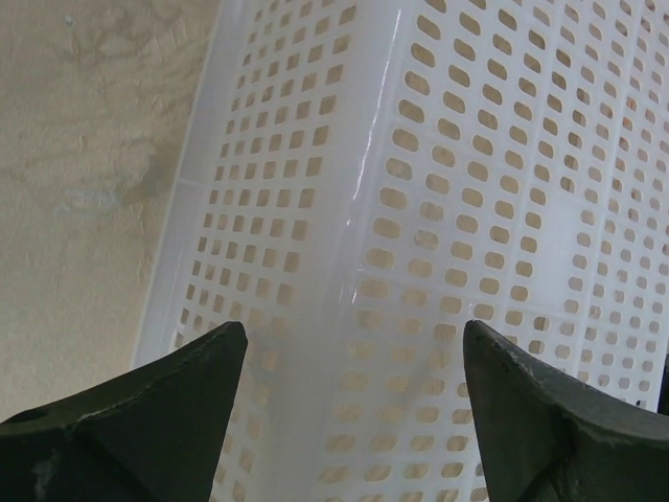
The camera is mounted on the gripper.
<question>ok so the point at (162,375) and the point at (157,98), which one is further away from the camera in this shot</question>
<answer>The point at (157,98)</answer>
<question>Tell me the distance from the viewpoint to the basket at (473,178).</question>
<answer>14.9 cm</answer>
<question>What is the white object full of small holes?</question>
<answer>It is a plastic basket.</answer>
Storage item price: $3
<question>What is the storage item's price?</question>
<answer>3 dollars</answer>
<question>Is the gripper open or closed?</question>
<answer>It is open.</answer>
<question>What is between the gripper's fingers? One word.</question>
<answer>Basket</answer>
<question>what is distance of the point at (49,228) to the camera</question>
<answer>19.2 cm</answer>
